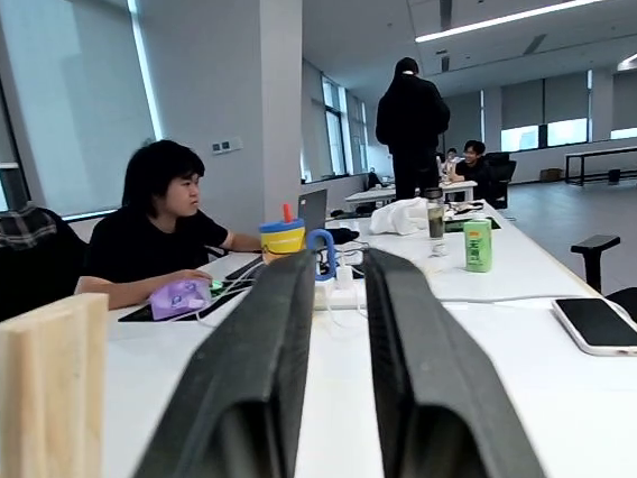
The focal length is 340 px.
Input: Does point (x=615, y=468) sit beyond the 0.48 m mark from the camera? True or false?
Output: False
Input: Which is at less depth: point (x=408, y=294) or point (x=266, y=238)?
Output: Point (x=408, y=294)
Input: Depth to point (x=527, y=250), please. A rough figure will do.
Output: 0.94 m
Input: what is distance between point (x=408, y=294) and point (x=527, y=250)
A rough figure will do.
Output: 1.03 m
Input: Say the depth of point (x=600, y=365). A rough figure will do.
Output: 0.41 m
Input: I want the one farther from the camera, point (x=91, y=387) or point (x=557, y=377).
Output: Point (x=557, y=377)
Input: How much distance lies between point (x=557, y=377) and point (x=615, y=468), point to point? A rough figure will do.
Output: 0.14 m
